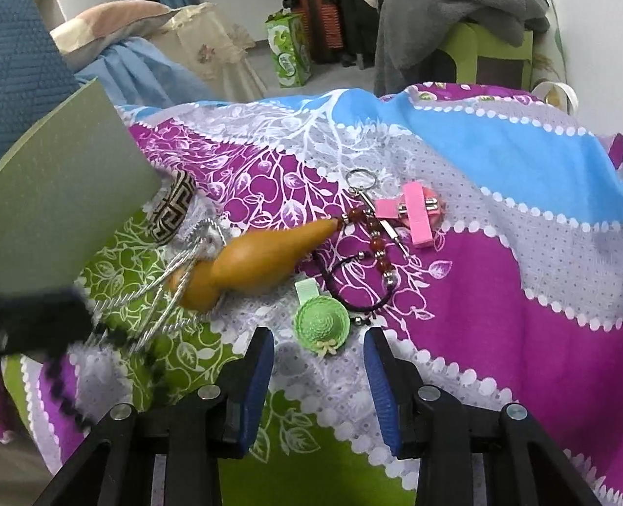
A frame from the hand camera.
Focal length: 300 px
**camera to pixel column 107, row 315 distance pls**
14.6 cm

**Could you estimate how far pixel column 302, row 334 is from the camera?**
12.5 cm

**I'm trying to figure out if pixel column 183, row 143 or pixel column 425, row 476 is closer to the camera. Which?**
pixel column 425, row 476

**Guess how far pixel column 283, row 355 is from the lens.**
12.7 cm

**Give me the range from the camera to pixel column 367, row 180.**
18.1 cm

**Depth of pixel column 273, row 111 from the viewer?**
23.9 cm

